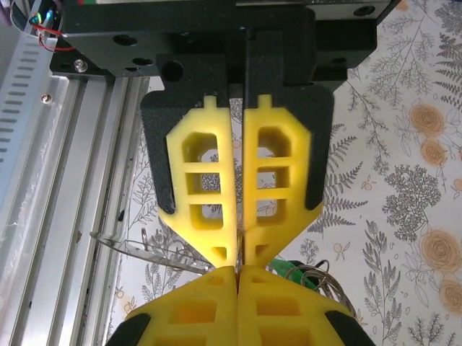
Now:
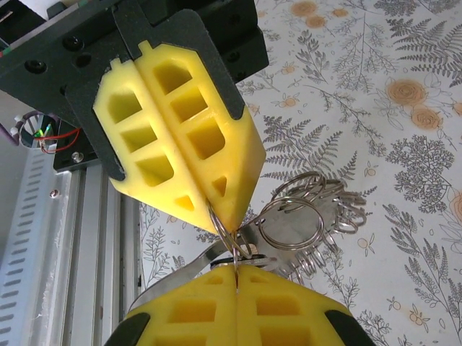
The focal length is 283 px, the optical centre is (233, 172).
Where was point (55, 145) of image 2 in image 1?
[54, 40]
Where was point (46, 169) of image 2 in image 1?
[40, 65]
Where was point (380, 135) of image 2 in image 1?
[388, 153]
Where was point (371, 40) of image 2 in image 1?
[417, 50]
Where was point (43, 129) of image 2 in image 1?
[42, 14]
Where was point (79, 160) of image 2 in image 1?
[82, 70]
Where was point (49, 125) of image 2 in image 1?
[50, 12]
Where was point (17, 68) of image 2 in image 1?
[114, 30]
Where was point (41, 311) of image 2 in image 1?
[17, 220]
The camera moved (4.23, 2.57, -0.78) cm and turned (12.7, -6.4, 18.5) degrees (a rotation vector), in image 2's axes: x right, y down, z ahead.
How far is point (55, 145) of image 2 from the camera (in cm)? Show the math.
Same point in image 1: (54, 40)
Lens distortion: small
Without the rotation = (54, 40) rotated by (-12.7, 6.4, -18.5) degrees = (84, 165)
Shift in x = 84 - 55 = 29 px
Pixels from centre = 84 - 233 = -149 px
Depth = (focal length * move right - pixels from centre * move ahead) / shift = (283 * 4.23 - (-149) * (-0.78)) / 29 = (1197.09 - 116.22) / 29 = 1080.87 / 29 = 37.3 cm
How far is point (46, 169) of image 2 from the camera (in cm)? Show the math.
Same point in image 1: (40, 65)
Lens distortion: small
Without the rotation = (40, 65) rotated by (-12.7, 6.4, -18.5) degrees = (76, 190)
Shift in x = 76 - 46 = 30 px
Pixels from centre = 76 - 233 = -157 px
Depth = (focal length * move right - pixels from centre * move ahead) / shift = (283 * 4.23 - (-157) * (-0.78)) / 30 = (1197.09 - 122.46) / 30 = 1074.63 / 30 = 35.8 cm
